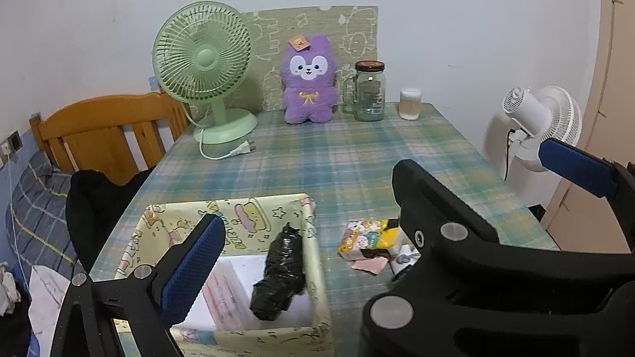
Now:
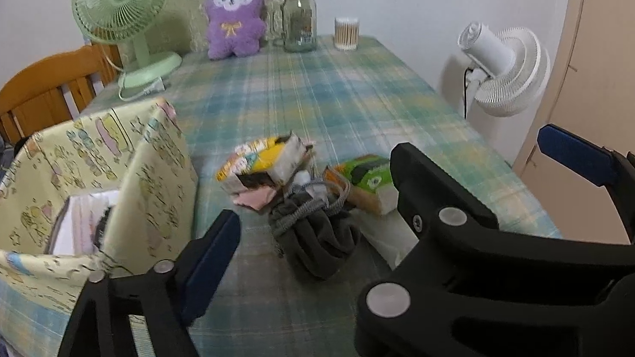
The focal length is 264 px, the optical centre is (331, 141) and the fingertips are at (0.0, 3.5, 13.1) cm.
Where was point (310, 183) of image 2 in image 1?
[412, 254]
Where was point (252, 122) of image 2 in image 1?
[349, 198]
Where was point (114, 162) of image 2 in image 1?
[247, 237]
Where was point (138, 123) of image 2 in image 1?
[280, 211]
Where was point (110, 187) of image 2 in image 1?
[235, 254]
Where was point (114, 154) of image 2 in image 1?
[249, 231]
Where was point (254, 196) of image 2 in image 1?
[370, 263]
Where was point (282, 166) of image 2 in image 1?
[397, 244]
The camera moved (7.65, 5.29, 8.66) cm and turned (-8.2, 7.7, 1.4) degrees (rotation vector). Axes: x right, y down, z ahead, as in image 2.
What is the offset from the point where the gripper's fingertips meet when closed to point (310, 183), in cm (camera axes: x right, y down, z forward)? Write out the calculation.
In image 1: (412, 254)
Lens distortion: too large to triangulate
Depth by eye ≈ 22.2 cm
Right of the camera = (x − centre x) × depth ÷ focal length = (310 − 331) × 22.2 ÷ 264 = -1.8 cm
Down from the camera = (y − centre y) × depth ÷ focal length = (183 − 141) × 22.2 ÷ 264 = 3.5 cm
Offset = (right, down, depth) − fingertips = (-1.8, 3.5, 22.2) − (0.0, 3.5, 13.1) = (-1.8, 0.0, 9.1) cm
Between the fingers? no
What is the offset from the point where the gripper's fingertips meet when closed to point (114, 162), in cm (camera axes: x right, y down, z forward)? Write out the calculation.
In image 1: (247, 237)
Lens distortion: too large to triangulate
Depth by eye ≈ 18.9 cm
Right of the camera ≈ -20.9 cm
Down from the camera ≈ 2.0 cm
Offset = (right, down, depth) − fingertips = (-20.9, 2.0, 18.9) − (0.0, 3.5, 13.1) = (-20.9, -1.5, 5.8) cm
Between the fingers? no
